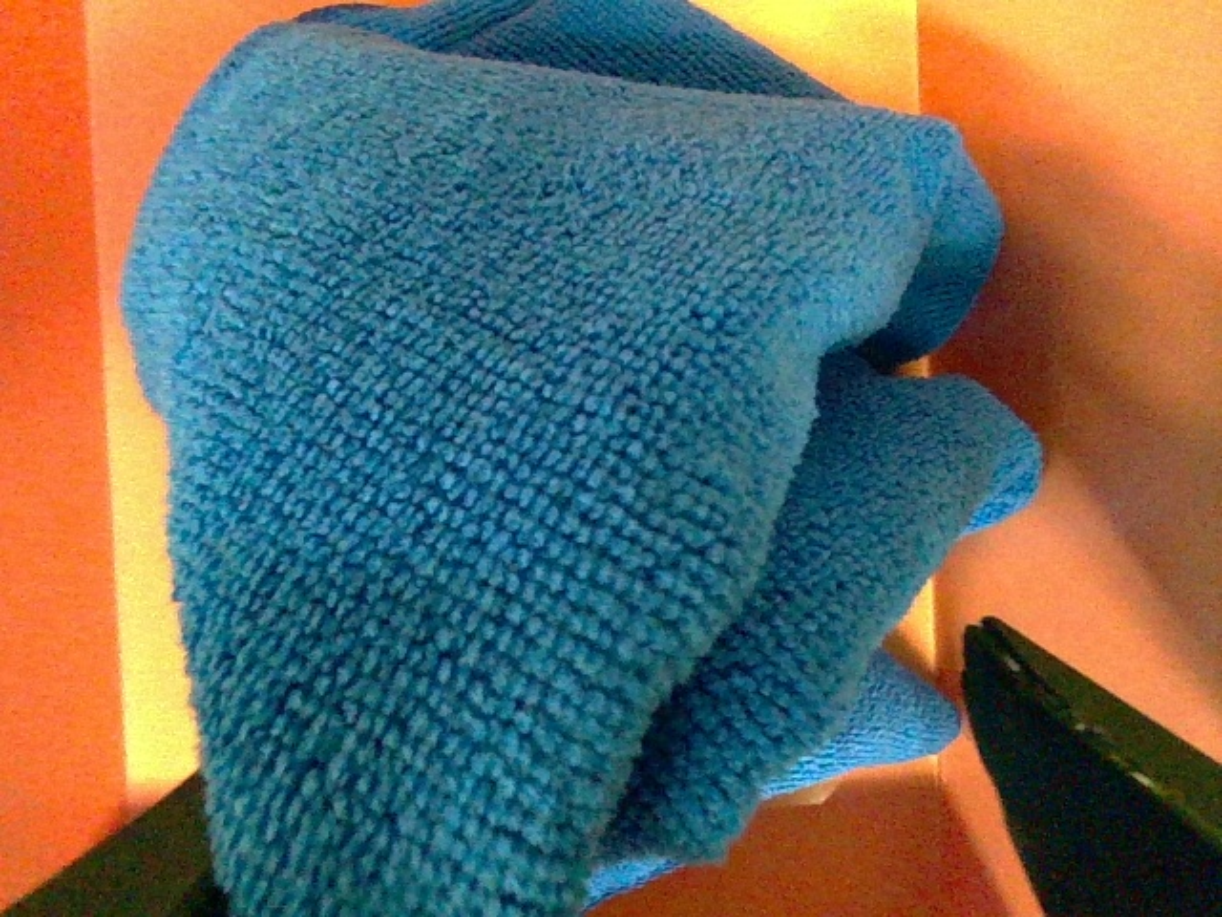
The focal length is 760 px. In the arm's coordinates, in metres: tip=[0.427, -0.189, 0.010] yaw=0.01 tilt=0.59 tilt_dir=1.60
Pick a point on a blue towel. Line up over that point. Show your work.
Blue towel: at (516, 421)
Spot straight below the gripper: (670, 638)
Gap right in the picture ≈ -0.016 m
Gap up in the picture ≈ 0.024 m
Picture right, in the arm's axes = (cos(yaw), sin(yaw)) = (cos(0.01), sin(0.01)) = (1.000, 0.010)
Picture up, in the arm's axes = (-sin(yaw), cos(yaw)) = (-0.010, 1.000)
Move = gap right × picture right + gap up × picture up = -0.016 × (1.000, 0.010) + 0.024 × (-0.010, 1.000) = (-0.016, 0.024) m
Target = tip + move = (0.427, -0.189) + (-0.016, 0.024) = (0.411, -0.165) m
Length of the move = √((-0.016)² + 0.024²) = 0.029 m
Lined up before moving (within 0.02 m)? 0.029 ≥ 0.02, so no
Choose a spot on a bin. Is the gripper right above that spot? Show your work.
Bin: at (1070, 230)
Spot straight below the gripper: (670, 638)
Gap right in the picture ≈ 0.074 m
Gap up in the picture ≈ 0.069 m
Picture right, in the arm's axes = (cos(yaw), sin(yaw)) = (cos(0.01), sin(0.01)) = (1.000, 0.010)
Picture up, in the arm's axes = (-sin(yaw), cos(yaw)) = (-0.010, 1.000)
Move = gap right × picture right + gap up × picture up = 0.074 × (1.000, 0.010) + 0.069 × (-0.010, 1.000) = (0.073, 0.070) m
Target = tip + move = (0.427, -0.189) + (0.073, 0.070) = (0.500, -0.119) m
Length of the move = √(0.073² + 0.070²) = 0.101 m
Lined up (within 0.02 m)? 0.101 ≥ 0.02, so no
